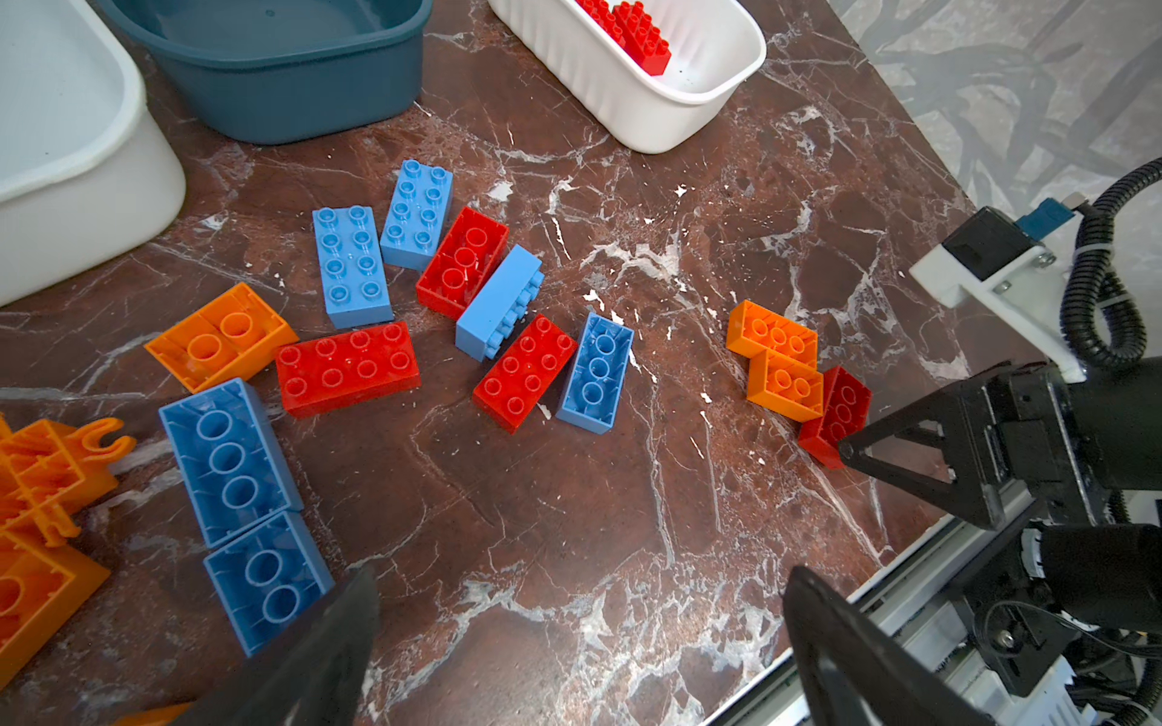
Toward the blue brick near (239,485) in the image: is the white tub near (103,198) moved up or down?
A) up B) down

B

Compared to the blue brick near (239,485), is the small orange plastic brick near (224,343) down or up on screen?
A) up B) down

A

